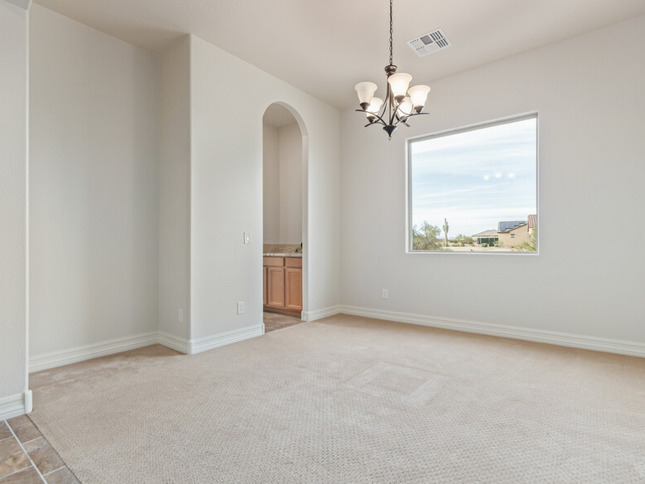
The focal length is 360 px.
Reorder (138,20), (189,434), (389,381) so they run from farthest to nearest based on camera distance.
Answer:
(138,20) → (389,381) → (189,434)

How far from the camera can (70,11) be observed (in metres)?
3.17

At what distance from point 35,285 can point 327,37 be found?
343 cm

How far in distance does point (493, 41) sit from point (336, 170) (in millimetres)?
2502

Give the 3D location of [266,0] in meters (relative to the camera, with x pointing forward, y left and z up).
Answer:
(3.02, 0.46, 2.00)

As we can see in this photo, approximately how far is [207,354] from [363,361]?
148 cm

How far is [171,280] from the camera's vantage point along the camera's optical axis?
3.73 metres

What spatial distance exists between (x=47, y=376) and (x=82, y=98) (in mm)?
2402

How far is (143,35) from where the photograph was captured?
353cm

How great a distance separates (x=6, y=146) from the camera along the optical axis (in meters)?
2.26

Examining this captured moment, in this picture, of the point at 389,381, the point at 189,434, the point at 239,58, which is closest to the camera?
the point at 189,434

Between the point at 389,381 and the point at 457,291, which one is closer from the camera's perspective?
the point at 389,381

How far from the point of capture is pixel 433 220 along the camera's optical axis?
15.1 feet

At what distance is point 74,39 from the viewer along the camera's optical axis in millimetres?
3309

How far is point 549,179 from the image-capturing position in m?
3.67

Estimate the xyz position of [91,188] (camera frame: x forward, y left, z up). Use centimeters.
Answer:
(342, 213, 49)

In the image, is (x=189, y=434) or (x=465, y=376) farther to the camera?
(x=465, y=376)

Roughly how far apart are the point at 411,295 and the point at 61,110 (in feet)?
13.6

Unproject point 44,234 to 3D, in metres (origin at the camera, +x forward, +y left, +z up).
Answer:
(3.15, 2.35, 0.07)

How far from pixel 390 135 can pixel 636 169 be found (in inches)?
89.0

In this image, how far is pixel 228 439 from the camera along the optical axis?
6.40ft

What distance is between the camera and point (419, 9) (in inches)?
121

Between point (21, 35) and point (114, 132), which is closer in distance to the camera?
point (21, 35)
